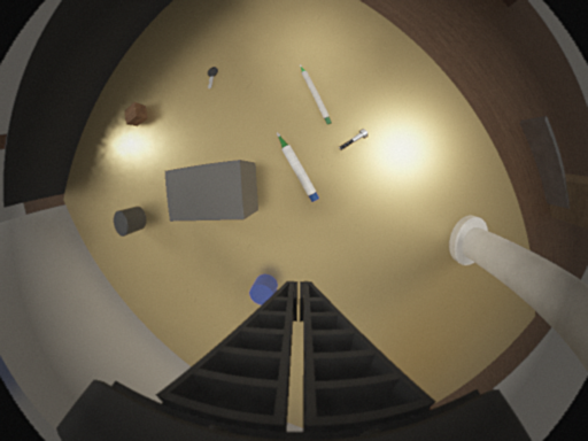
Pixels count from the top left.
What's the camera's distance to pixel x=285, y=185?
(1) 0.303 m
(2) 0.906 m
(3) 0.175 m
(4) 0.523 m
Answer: (1)
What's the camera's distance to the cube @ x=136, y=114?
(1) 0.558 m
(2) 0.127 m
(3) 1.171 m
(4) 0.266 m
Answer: (4)
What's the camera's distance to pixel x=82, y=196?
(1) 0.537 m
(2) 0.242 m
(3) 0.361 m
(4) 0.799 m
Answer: (3)
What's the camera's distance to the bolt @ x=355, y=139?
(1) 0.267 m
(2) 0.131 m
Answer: (1)
